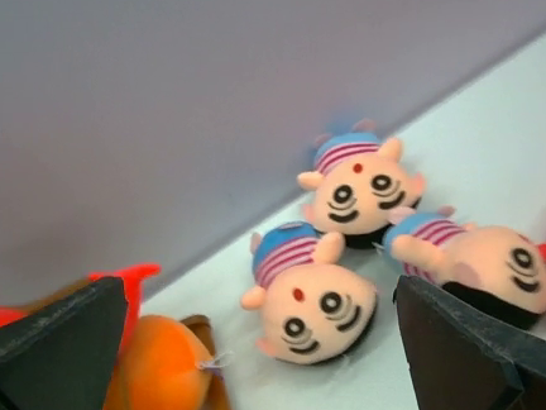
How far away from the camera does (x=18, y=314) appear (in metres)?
0.410

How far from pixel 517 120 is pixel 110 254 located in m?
0.540

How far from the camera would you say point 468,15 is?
62.5cm

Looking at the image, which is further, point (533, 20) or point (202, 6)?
point (533, 20)

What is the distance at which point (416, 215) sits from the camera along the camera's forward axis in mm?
519

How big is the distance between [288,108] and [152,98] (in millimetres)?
164

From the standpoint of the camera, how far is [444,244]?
474 mm

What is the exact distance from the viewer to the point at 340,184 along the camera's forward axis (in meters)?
0.550

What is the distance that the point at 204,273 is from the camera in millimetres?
653

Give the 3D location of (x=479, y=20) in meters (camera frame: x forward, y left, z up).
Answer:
(0.641, -0.266, 0.236)

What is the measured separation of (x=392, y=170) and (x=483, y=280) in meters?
0.176

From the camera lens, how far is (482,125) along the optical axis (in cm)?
65.2

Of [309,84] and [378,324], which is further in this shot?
[309,84]

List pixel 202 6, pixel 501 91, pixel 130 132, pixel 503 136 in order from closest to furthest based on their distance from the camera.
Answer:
pixel 202 6
pixel 130 132
pixel 503 136
pixel 501 91

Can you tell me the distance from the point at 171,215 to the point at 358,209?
22.5cm

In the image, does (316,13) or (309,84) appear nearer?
(316,13)

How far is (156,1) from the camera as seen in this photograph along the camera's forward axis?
437mm

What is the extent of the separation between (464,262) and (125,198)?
0.358 metres

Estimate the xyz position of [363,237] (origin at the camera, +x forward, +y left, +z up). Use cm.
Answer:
(55.1, -10.1, -3.6)

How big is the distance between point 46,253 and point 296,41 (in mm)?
357

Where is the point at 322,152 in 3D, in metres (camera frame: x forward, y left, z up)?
(0.629, -0.063, 0.066)

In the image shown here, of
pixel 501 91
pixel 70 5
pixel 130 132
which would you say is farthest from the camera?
pixel 501 91

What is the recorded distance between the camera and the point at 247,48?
0.508 metres
